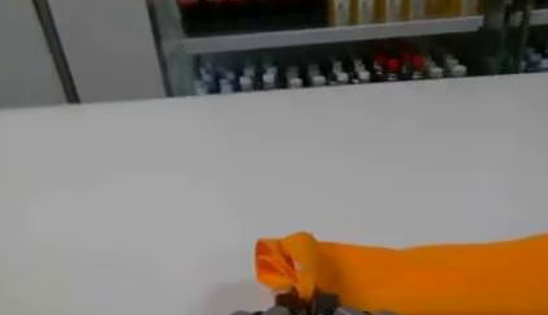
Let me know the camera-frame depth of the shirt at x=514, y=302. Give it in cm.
24.5 cm
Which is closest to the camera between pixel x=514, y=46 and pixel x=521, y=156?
pixel x=521, y=156
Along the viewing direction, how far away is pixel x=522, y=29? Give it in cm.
115.5 cm
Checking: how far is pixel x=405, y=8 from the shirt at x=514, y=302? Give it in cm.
114.4 cm
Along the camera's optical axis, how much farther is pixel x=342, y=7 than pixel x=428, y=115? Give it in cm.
73.3 cm
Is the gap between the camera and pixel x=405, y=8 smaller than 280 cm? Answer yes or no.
yes
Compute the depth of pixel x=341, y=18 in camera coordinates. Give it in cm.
125.4 cm
